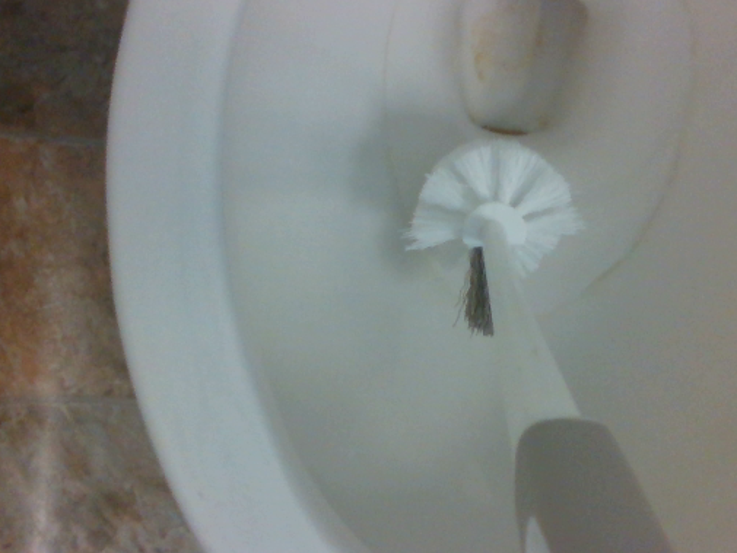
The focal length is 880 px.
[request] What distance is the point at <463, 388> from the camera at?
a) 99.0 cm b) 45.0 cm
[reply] b
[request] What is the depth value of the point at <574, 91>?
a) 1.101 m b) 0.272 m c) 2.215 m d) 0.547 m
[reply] d
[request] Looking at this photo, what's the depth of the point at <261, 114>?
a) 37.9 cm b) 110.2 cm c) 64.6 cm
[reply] a
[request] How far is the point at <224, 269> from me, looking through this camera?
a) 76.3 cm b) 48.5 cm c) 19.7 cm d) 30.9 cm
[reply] d
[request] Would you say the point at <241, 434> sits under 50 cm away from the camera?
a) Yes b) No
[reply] a
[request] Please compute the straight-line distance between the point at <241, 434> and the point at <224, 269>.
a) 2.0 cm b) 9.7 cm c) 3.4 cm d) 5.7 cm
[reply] d
